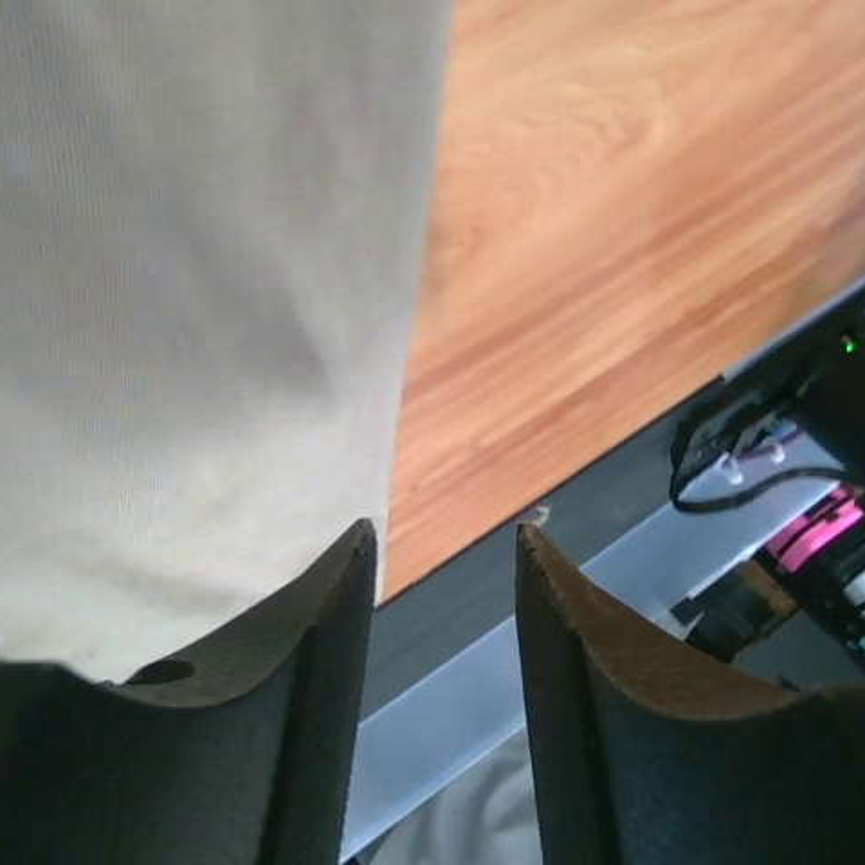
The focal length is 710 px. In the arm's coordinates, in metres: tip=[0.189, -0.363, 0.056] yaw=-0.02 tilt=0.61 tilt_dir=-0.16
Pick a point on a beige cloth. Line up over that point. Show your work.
Beige cloth: at (145, 211)
Going straight down, the gripper lands at: (331, 388)
Offset right in the image ~ -0.026 m
Offset up in the image ~ 0.062 m
Image right, in the arm's axes = (cos(yaw), sin(yaw)) = (cos(-0.02), sin(-0.02)) = (1.000, -0.020)
Image up, in the arm's axes = (-sin(yaw), cos(yaw)) = (0.020, 1.000)
Move = offset right * image right + offset up * image up = -0.026 * (1.000, -0.020) + 0.062 * (0.020, 1.000) = (-0.025, 0.063) m
Target = tip + move = (0.189, -0.363) + (-0.025, 0.063) = (0.164, -0.300) m
Length of the move = sqrt((-0.025)**2 + 0.063**2) = 0.068 m
Lined up before the move (within 0.02 m)? 0.068 >= 0.02, so no
